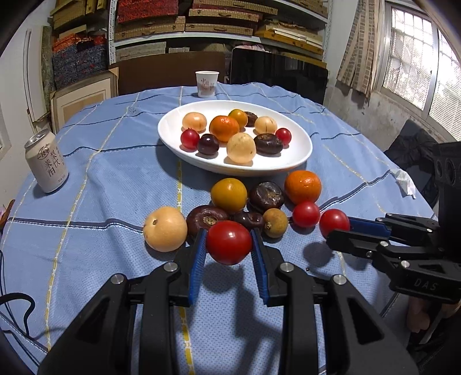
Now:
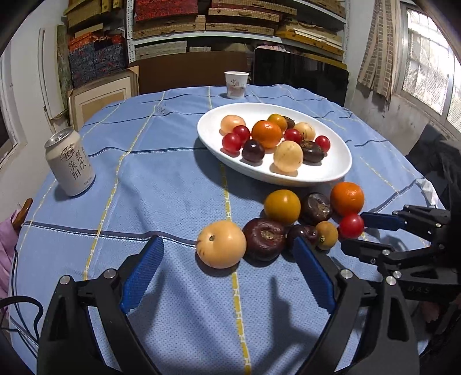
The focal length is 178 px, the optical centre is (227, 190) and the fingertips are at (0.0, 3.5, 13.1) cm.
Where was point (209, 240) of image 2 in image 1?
[152, 224]
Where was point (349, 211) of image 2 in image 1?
[302, 198]
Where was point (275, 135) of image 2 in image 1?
[231, 129]
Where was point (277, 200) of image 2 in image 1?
[221, 188]
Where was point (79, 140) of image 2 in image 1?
[54, 140]
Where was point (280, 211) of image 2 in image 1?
[224, 198]
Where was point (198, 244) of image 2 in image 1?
[144, 228]
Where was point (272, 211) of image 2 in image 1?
[216, 199]
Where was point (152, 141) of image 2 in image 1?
[121, 140]
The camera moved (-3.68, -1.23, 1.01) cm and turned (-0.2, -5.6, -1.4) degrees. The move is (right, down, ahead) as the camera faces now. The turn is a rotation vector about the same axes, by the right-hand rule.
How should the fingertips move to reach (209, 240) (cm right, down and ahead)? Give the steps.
Same point in image 1: (152, 224)
Lens distortion: too large to triangulate
Depth ~ 13.3 cm
Right of the camera ~ -1.5 cm
Down from the camera ~ 3.9 cm
From the fingertips = (right, down, depth) - fingertips = (-1.5, 3.9, 13.3) - (0.0, 3.5, 13.1) = (-1.5, 0.4, 0.2) cm
Is that point where the fingertips would close? yes
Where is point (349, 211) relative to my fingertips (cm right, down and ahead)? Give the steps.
Same point in image 1: (302, 198)
Lens distortion: too large to triangulate
Depth ~ 16.9 cm
Right of the camera ~ 14.0 cm
Down from the camera ~ 2.4 cm
From the fingertips = (right, down, depth) - fingertips = (14.0, 2.4, 16.9) - (0.0, 3.5, 13.1) = (14.0, -1.1, 3.8) cm
Is that point where the fingertips would close? no
